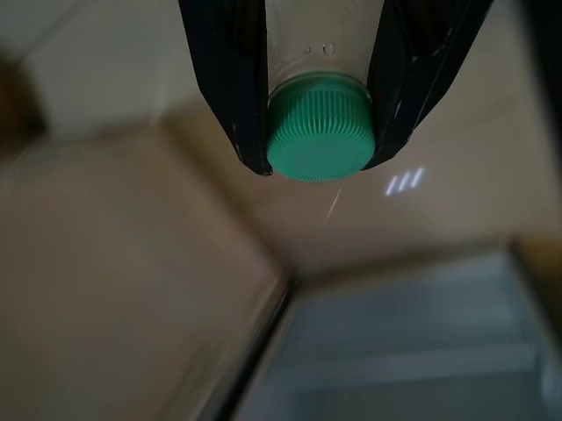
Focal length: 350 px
How far is the green cap seen at (320, 132) from me, looking through this camera?
80mm.
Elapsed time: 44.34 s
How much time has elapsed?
The elapsed time is 44.34 seconds.
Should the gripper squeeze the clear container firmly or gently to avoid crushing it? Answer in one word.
Gently
is the point at (2, 103) closer than 530mm to the camera
Yes or no?
No.
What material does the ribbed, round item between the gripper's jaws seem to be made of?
Plastic
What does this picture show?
A black gripper holds a clear bottle with a green ribbed cap in front of a blurry background of pale surfaces.
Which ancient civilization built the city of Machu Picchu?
The Inca
What's nearer the camera in this picture, the point at (524, 346) or the point at (201, 162)?
The point at (524, 346).
